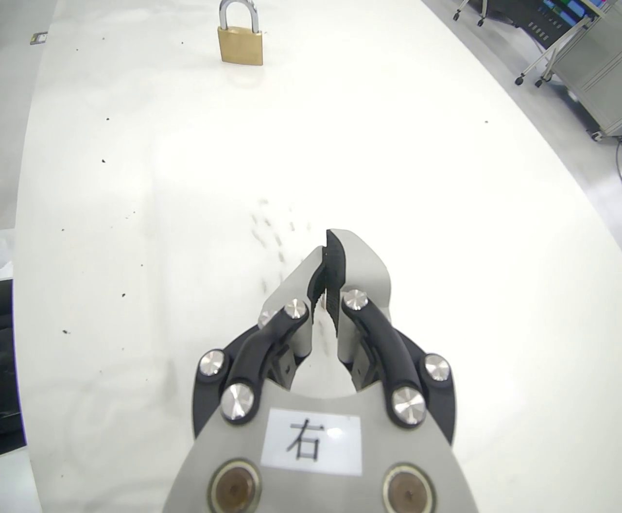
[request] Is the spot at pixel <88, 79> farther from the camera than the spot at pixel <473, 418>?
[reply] Yep
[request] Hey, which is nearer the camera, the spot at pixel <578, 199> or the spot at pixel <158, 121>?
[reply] The spot at pixel <158, 121>
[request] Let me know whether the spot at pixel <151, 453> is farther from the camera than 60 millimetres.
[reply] Yep
